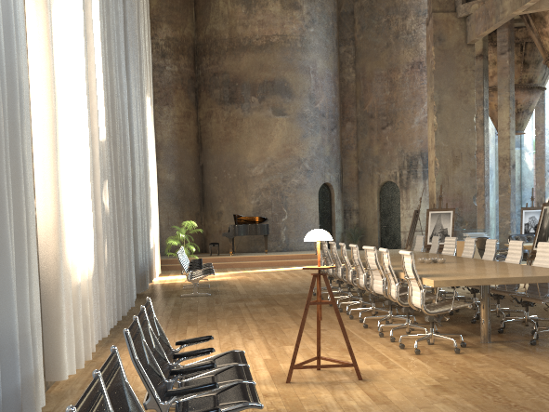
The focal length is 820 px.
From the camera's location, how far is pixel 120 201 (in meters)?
11.6

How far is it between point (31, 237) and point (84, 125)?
136 inches

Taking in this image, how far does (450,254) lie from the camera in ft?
42.2

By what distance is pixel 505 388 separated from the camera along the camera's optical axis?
6265 millimetres

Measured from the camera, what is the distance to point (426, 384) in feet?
21.4

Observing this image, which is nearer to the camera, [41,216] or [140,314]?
[140,314]

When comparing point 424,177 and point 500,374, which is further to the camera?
point 424,177

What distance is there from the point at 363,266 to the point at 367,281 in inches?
34.9

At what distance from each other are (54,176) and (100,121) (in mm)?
3305

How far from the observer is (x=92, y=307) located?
827 cm

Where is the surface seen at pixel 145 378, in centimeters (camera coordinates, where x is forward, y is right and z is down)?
(414, -66, 89)

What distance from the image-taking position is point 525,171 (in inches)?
1693

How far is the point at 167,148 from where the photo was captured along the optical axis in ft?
89.7

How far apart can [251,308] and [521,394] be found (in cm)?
720

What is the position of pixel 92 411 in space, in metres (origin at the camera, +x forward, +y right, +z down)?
(2.64, -0.60, 0.67)

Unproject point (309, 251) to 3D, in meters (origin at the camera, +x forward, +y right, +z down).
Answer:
(26.82, 1.16, 1.51)

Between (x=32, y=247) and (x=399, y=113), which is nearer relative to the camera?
(x=32, y=247)

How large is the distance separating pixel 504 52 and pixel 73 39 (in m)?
14.7

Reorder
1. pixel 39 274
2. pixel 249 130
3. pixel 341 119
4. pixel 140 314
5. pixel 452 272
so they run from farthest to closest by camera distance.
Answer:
pixel 341 119, pixel 249 130, pixel 452 272, pixel 39 274, pixel 140 314

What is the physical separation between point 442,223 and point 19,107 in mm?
15288

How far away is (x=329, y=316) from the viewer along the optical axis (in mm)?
11391

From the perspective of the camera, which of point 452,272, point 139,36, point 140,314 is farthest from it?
point 139,36

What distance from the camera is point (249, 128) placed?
27311mm
